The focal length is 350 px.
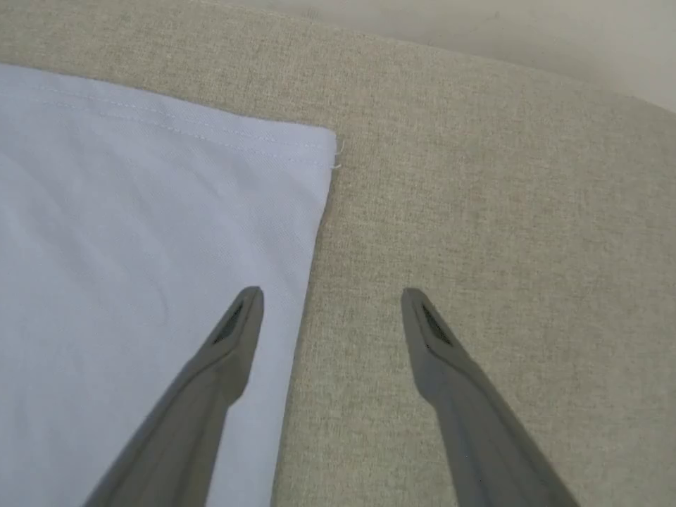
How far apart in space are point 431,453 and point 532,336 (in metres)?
0.078

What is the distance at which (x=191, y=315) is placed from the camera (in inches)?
5.91

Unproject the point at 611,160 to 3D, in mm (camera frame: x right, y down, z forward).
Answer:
(162, -56, 204)

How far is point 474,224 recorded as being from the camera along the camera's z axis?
18.1 centimetres

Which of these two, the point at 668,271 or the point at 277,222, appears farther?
the point at 668,271

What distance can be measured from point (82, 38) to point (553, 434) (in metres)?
0.313

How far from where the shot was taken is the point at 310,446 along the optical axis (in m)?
0.154

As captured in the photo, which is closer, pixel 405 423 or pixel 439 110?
pixel 405 423

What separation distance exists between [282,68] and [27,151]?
0.126 metres

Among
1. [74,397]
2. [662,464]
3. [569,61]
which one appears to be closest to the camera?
[74,397]

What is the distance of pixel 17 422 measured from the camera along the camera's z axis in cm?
13.5

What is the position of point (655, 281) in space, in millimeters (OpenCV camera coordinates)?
(183, 16, 198)

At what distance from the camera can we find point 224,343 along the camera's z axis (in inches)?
3.18

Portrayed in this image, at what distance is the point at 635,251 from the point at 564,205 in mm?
52

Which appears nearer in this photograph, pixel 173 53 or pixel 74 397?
pixel 74 397

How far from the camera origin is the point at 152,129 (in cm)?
16.1

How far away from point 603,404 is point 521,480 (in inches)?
6.84

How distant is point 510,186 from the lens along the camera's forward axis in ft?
0.616

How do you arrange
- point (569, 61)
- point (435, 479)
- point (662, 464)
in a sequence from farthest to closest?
point (569, 61) > point (662, 464) > point (435, 479)

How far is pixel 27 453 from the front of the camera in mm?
135

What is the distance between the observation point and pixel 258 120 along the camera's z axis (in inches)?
6.69

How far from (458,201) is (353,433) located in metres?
0.125

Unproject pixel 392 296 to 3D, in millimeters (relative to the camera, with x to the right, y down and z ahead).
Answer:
(26, 21, 168)
